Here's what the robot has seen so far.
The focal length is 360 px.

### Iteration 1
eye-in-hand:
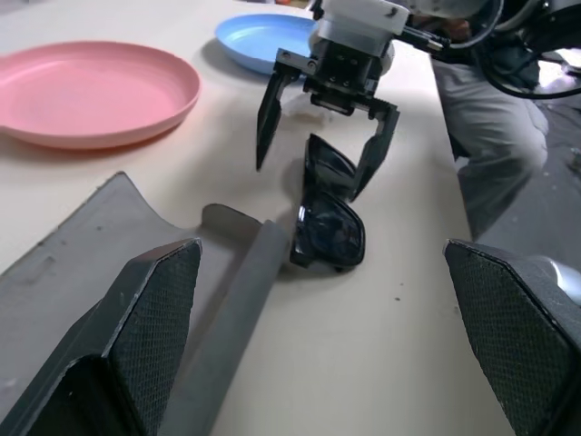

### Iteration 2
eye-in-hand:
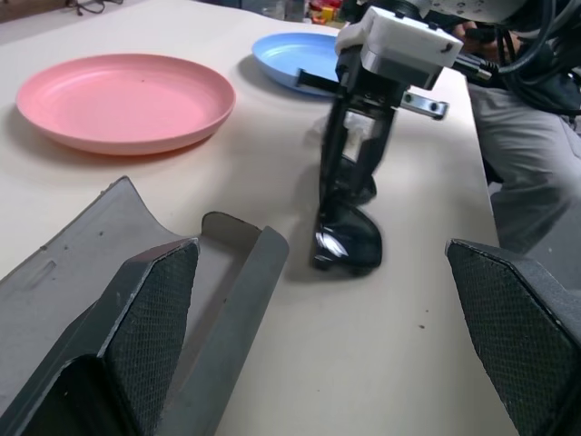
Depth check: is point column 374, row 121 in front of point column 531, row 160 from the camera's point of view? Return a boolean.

true

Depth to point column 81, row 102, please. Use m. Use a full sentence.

The camera is separated from point column 81, row 102 by 0.352 meters.

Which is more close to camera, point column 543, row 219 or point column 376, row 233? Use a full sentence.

Depth-wise, of point column 543, row 219 and point column 376, row 233, the nearer is point column 376, row 233.

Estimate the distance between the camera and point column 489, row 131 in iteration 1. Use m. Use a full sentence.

From where the picture was taken, point column 489, row 131 in iteration 1 is about 0.882 meters away.

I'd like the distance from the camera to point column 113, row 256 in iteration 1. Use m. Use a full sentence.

The image puts point column 113, row 256 in iteration 1 at a depth of 0.214 meters.

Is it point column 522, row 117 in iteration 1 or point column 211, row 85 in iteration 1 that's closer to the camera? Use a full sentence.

Comparing point column 522, row 117 in iteration 1 and point column 211, row 85 in iteration 1, the smaller distance from the camera belongs to point column 211, row 85 in iteration 1.

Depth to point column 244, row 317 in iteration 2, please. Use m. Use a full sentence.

As far as I can tell, point column 244, row 317 in iteration 2 is 0.167 meters from the camera.

